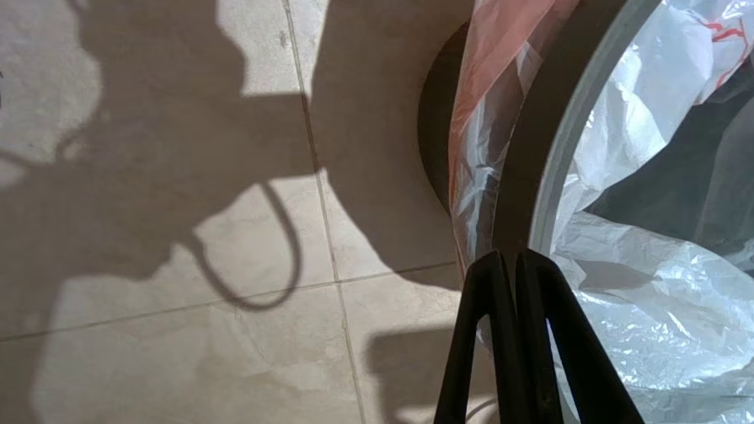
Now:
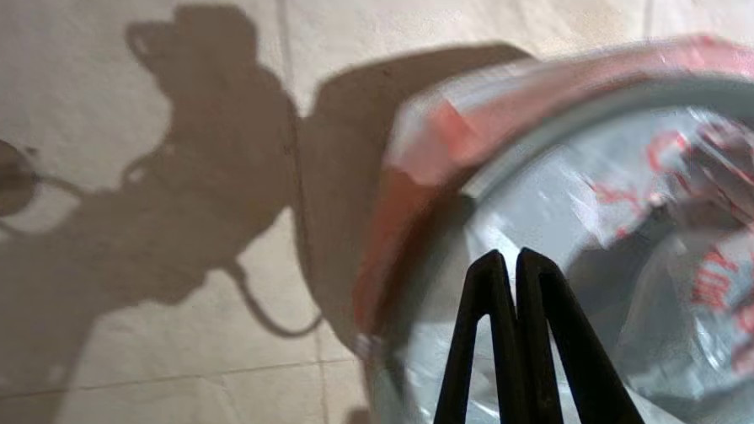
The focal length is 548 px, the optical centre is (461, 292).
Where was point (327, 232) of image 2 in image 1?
[335, 134]
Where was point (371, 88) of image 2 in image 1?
out of view
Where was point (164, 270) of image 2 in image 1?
[158, 187]
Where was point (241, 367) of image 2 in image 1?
[254, 292]
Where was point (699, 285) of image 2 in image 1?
out of view
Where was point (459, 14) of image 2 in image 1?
out of view
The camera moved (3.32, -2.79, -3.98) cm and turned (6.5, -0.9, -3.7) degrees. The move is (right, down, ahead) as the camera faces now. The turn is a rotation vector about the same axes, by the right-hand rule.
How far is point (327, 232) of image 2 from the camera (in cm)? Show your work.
Match in image 1: (335, 134)
Lens distortion: small
Without the rotation = (335, 134) rotated by (-6.5, 0.9, 3.7) degrees = (355, 193)
Disparity in y = 193 - 232 = -39 px
Pixels from centre = 193 - 292 = -99 px
Depth = (focal length * move down - pixels from centre * move ahead) / disparity = (548 * (-2.79) - (-99) * (-3.98)) / (-39) = (-1528.92 - 394.02) / (-39) = -1922.94 / (-39) = 49.3 cm
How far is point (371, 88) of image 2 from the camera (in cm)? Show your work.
Match in image 1: out of view, so can't triangulate
Depth ~ 46.5 cm
